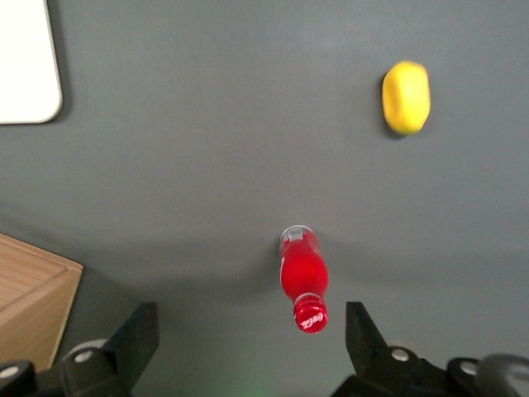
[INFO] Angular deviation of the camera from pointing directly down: 12°
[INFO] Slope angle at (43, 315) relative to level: 89°
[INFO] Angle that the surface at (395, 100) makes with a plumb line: 23°
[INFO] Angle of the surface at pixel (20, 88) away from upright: 89°
